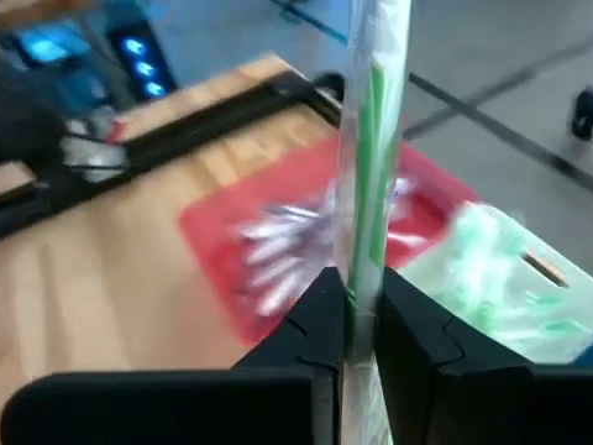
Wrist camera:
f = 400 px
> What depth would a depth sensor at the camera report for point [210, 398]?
1.4 inches
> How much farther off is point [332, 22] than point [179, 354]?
95.8 inches
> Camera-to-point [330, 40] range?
104.5 inches
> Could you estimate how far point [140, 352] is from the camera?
15.9 inches
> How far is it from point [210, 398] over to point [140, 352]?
16.1 inches
